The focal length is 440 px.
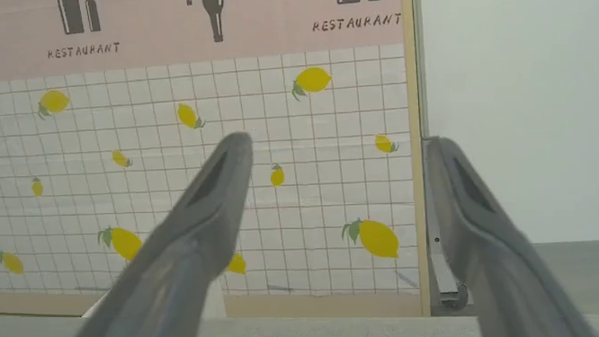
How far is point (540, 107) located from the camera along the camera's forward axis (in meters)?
0.978

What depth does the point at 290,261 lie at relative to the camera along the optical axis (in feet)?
3.366

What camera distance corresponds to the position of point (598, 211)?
40.61 inches

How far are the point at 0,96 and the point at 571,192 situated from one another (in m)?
1.359

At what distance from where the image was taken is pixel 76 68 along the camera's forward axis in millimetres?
974

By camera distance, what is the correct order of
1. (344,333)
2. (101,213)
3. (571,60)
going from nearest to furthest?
(344,333)
(571,60)
(101,213)

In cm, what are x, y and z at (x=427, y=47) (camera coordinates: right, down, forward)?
(29.8, -27.9, 98.2)

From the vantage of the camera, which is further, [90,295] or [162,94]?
[90,295]

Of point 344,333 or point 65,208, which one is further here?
point 65,208

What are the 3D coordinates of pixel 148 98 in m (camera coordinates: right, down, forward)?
(-0.325, -0.153, 0.965)

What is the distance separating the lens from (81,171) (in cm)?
106.0

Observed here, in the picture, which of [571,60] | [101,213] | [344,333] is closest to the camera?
[344,333]

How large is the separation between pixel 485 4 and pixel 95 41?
2.819ft

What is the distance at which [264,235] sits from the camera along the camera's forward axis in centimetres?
101.9

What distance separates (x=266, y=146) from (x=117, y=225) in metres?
0.425

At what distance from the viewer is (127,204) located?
1.064 metres

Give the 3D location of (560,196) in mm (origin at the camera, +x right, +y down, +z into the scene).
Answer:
(626, 68, 1038)

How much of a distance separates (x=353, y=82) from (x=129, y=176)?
1.821 feet

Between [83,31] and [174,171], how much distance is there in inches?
14.24

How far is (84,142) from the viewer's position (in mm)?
1032

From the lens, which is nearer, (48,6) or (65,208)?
(48,6)

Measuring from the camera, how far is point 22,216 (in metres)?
1.138

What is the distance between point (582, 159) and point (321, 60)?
66.0cm
